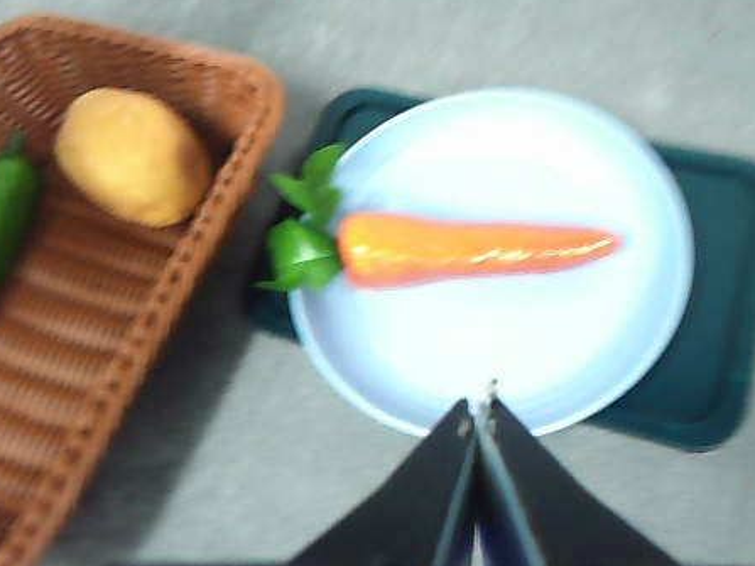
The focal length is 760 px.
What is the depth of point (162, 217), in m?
0.39
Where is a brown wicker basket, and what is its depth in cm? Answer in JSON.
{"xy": [27, 408], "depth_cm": 38.9}
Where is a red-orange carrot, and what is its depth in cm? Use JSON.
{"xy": [387, 249], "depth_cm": 36.7}
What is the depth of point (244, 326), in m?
0.41
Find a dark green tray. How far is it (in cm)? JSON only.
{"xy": [688, 404], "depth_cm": 36.4}
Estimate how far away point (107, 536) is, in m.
0.37
